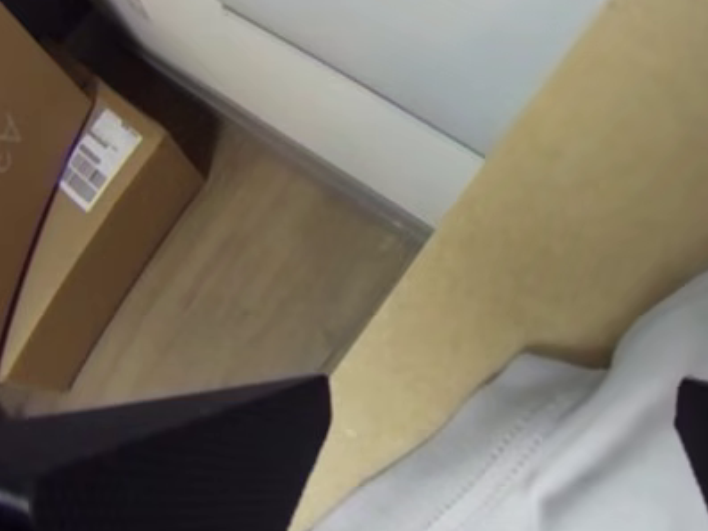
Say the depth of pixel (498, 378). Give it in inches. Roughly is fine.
6 in.
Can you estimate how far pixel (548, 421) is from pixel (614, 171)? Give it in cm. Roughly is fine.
About 8 cm, straight-line.
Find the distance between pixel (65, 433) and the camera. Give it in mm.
About 60 mm from the camera.
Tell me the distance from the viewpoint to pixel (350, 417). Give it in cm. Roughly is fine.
Estimated at 17 cm.
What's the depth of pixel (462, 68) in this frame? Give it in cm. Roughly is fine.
About 43 cm.
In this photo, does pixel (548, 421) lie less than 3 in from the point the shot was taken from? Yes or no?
no
